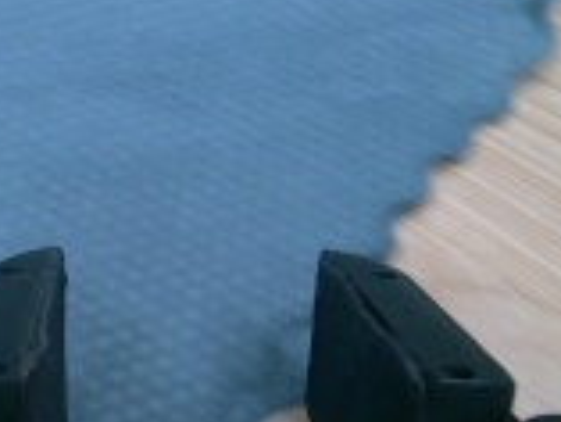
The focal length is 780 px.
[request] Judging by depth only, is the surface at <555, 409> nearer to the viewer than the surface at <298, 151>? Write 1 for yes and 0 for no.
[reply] 1
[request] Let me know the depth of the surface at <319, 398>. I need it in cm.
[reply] Estimated at 10.8 centimeters.
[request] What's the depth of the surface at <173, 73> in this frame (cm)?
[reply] 14.6 centimeters, roughly.
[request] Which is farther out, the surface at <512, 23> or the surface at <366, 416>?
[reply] The surface at <512, 23> is farther.
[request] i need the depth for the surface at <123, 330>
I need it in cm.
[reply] It's about 11.2 centimeters away.
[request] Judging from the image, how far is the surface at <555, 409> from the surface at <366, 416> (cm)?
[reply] Looks like 4.6 centimeters.
